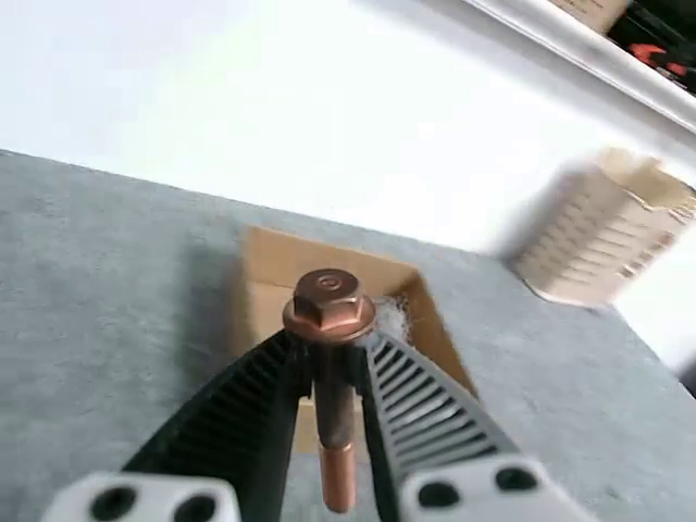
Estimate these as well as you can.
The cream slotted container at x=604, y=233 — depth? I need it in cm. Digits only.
54.3
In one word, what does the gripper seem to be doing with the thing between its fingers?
Holding
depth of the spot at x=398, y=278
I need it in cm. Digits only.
42.8
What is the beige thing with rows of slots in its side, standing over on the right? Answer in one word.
Basket
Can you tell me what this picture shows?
A gripper with dark ribbed fingers holds a copper-coloured hex-head bolt above a grey surface, with an open cardboard box behind it and a beige slotted basket near a white wall.
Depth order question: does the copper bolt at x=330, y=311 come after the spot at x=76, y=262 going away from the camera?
No
